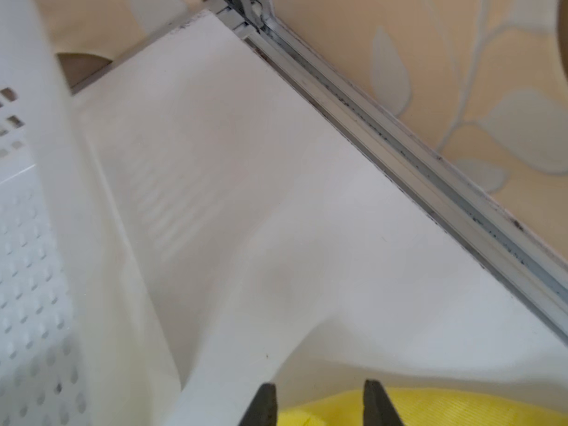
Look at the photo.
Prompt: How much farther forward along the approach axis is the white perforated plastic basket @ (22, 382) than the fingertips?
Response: The approach-axis offset between the TCP and the white perforated plastic basket is 5.9 cm.

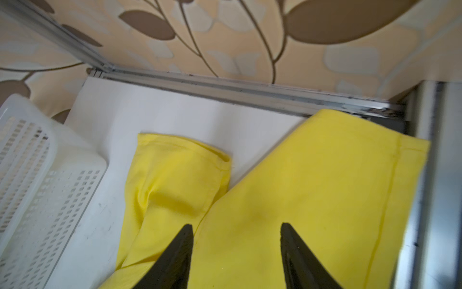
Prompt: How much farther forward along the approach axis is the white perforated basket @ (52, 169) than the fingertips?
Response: The approach-axis offset between the TCP and the white perforated basket is 13.2 cm.

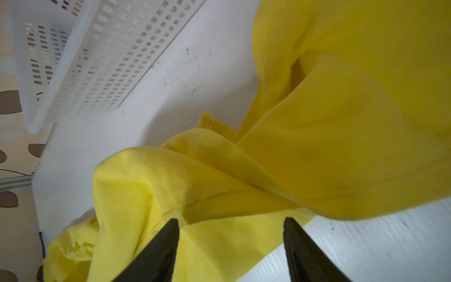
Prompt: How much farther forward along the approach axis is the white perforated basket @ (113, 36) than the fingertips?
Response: The approach-axis offset between the TCP and the white perforated basket is 13.8 cm.

